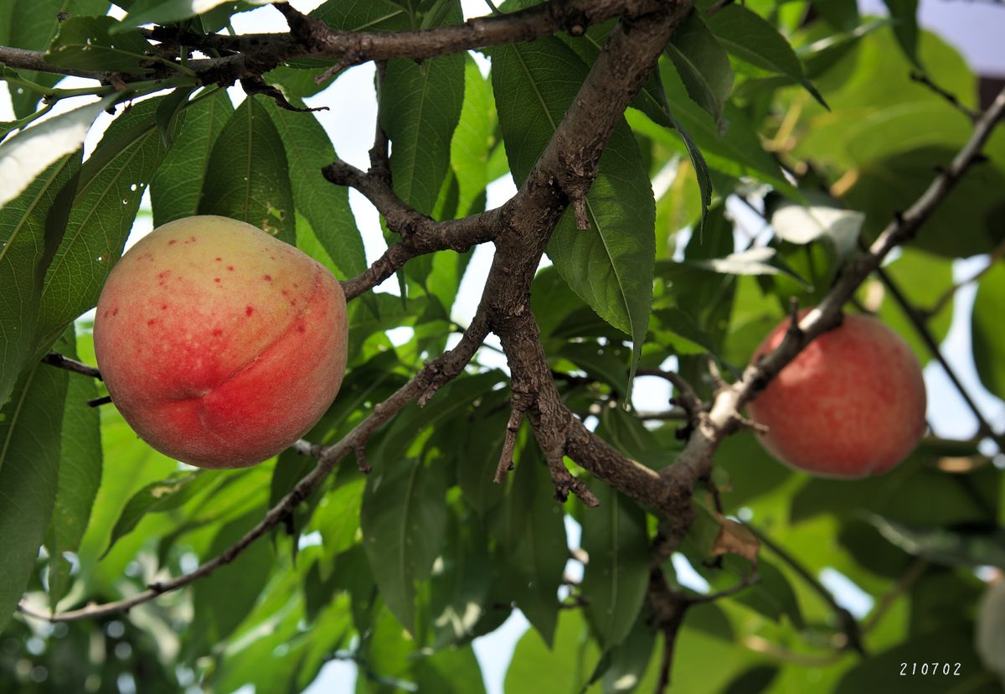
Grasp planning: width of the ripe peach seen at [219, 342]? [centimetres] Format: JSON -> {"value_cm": 6.8}
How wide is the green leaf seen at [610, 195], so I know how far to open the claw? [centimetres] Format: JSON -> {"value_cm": 3.5}
